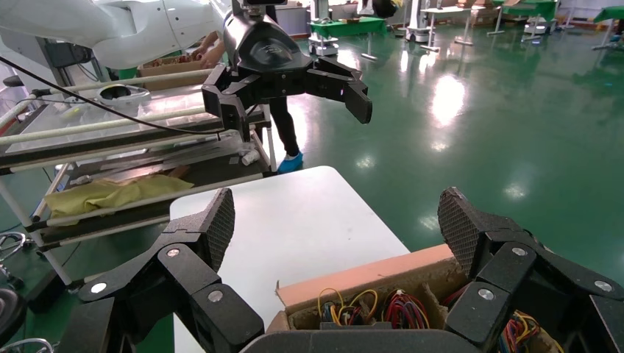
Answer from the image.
How far does the camera sit from point (468, 321) in cm?
7.2 centimeters

Tell me how far into the scene point (557, 296) sits, measured from the camera. (in cm)
9.1 centimeters

More than 50 centimeters between the camera and point (400, 301)?
no

What is the distance between the camera and point (590, 297) in cm?
8.3 centimeters

Length of the straight line joining point (400, 301) and point (488, 282) in cm?
34.8 centimeters

